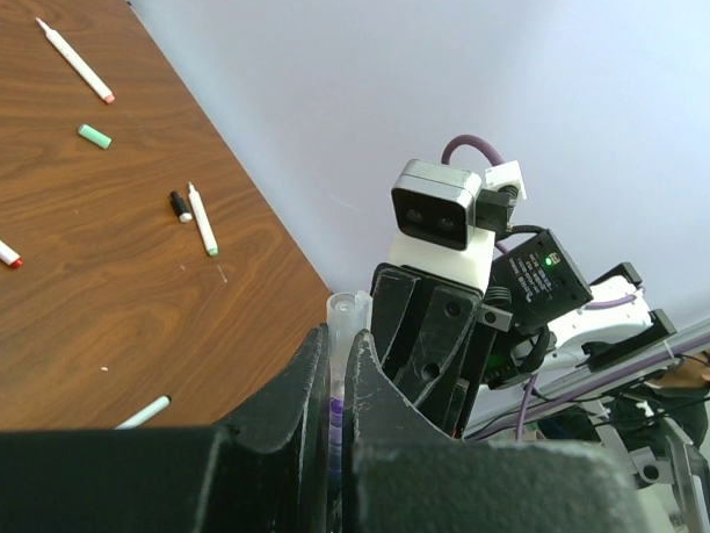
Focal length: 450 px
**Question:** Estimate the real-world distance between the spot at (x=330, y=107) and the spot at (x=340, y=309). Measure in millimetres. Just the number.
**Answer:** 689

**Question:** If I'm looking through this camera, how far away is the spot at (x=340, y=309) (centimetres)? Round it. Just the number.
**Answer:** 14

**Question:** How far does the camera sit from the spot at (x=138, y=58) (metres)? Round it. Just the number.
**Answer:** 0.67

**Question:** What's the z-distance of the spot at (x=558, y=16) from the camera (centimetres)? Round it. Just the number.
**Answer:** 64

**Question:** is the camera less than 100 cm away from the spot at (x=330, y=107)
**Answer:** yes

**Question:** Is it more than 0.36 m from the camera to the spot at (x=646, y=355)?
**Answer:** yes

